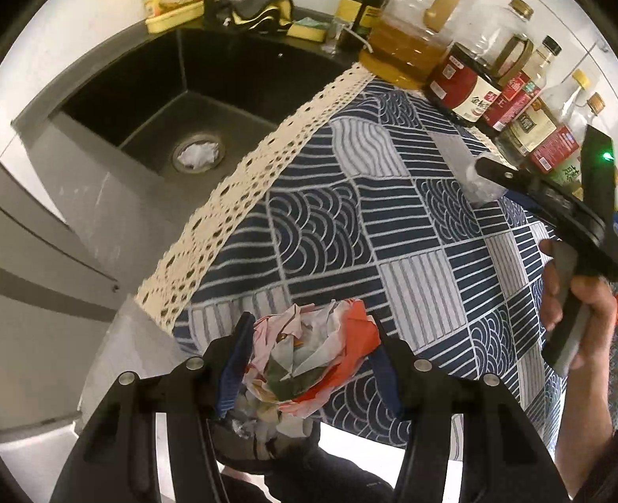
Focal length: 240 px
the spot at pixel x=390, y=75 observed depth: 279 millimeters.
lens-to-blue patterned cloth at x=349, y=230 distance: 185 millimeters.
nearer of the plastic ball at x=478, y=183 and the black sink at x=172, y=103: The plastic ball.
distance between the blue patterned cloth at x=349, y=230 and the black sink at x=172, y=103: 554 millimeters.
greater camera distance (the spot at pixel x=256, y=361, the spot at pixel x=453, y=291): The spot at pixel x=453, y=291.
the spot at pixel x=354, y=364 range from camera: 89 millimeters.
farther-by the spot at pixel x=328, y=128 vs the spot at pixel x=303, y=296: 56 millimeters.
